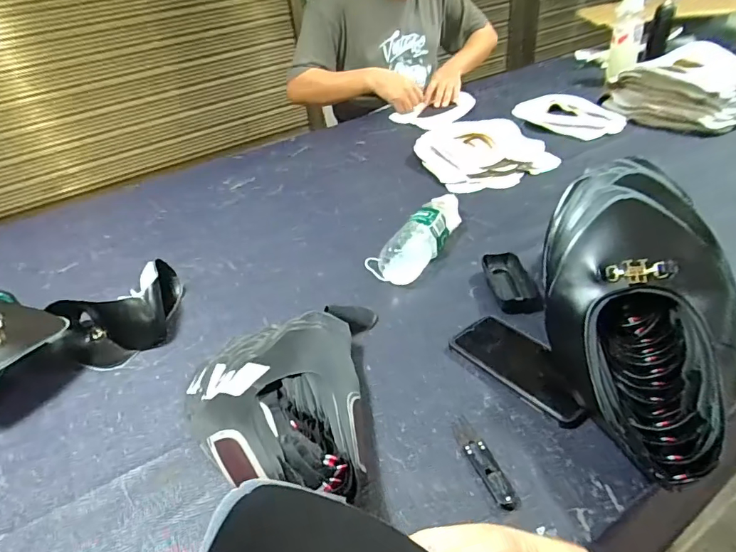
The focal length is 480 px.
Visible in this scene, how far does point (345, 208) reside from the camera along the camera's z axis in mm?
901

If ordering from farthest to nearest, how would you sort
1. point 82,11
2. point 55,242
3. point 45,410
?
point 82,11
point 55,242
point 45,410

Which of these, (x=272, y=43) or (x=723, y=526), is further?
(x=272, y=43)

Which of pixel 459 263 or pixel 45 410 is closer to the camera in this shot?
pixel 45 410

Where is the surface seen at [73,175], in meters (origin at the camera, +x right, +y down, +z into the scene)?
(-1.148, -0.393, 1.883)

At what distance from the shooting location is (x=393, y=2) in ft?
4.22

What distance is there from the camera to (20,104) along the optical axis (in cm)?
184.6

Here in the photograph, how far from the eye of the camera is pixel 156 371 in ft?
1.95

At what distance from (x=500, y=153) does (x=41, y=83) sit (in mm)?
1826

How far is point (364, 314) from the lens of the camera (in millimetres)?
616

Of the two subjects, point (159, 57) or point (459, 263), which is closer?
point (459, 263)

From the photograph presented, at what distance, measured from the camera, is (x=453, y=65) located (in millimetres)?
1342

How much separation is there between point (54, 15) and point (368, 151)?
153.1 centimetres

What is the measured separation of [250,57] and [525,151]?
1528 mm

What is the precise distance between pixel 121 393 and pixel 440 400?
372 mm

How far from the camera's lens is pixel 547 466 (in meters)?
0.44

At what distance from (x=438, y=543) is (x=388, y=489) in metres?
0.16

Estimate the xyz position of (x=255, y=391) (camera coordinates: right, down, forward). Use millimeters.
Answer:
(-112, 115, 479)

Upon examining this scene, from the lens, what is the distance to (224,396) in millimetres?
481

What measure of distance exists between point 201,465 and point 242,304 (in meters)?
0.26

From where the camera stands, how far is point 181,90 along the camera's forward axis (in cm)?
205.8

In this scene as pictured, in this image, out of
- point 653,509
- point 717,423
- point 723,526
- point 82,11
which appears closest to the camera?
point 717,423

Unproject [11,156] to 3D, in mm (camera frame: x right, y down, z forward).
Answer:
(-1379, -464, 1870)
